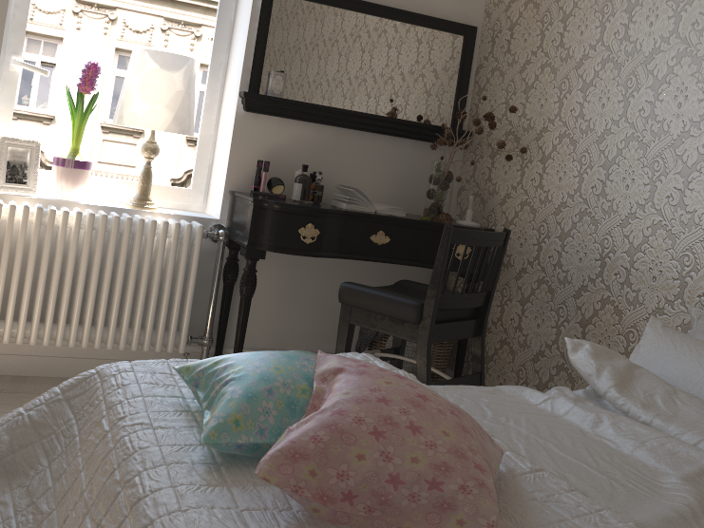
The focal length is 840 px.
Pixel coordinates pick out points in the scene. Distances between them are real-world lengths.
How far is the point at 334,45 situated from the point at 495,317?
136 centimetres

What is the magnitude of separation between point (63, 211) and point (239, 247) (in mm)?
735

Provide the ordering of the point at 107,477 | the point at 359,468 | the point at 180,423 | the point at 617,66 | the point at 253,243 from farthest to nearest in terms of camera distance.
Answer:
1. the point at 253,243
2. the point at 617,66
3. the point at 180,423
4. the point at 107,477
5. the point at 359,468

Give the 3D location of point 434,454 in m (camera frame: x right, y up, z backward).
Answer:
(0.12, -0.27, -1.25)

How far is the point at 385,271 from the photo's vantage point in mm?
3886

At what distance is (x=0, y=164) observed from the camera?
125 inches

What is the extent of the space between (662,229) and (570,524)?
1.72m

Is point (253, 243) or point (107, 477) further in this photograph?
point (253, 243)

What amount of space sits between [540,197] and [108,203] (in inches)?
69.7

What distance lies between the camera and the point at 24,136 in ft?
11.1

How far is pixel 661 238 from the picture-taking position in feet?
9.17

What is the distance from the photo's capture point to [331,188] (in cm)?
371

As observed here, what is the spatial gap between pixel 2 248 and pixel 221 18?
136 cm

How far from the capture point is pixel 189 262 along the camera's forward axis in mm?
3427

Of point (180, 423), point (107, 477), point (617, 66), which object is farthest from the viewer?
point (617, 66)

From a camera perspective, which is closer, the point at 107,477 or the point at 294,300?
the point at 107,477

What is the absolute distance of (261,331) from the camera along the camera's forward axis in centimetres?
369

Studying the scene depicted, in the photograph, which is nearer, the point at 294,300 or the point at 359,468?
the point at 359,468

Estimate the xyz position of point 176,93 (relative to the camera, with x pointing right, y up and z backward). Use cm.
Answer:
(-71, 68, -331)

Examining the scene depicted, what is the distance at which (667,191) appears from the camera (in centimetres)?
278

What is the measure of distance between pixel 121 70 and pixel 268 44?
647 mm

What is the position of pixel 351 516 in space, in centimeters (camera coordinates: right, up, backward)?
(0, -35, -123)

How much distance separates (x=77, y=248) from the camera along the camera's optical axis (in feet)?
10.9
